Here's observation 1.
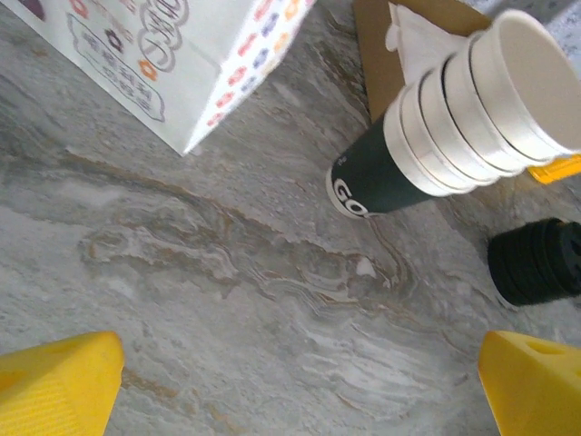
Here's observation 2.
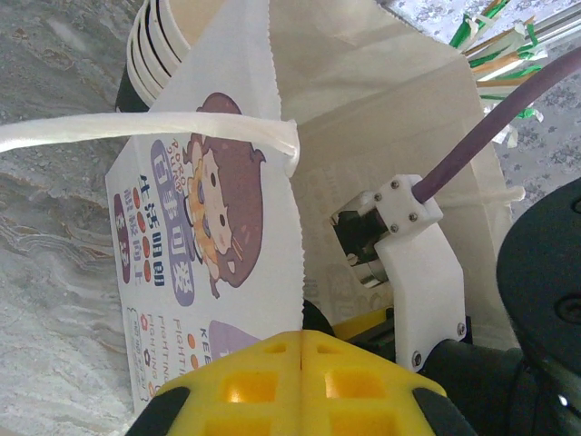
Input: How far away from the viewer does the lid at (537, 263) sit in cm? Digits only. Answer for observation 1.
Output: 37.1
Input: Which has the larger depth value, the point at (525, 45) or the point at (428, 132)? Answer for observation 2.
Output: point at (525, 45)
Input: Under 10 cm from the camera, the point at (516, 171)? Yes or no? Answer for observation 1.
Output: no
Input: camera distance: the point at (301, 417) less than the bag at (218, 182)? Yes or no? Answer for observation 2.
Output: yes
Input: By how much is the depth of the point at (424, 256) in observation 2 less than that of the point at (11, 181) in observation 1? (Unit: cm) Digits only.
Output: 5.4
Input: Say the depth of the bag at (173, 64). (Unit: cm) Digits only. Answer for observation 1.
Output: 19.2
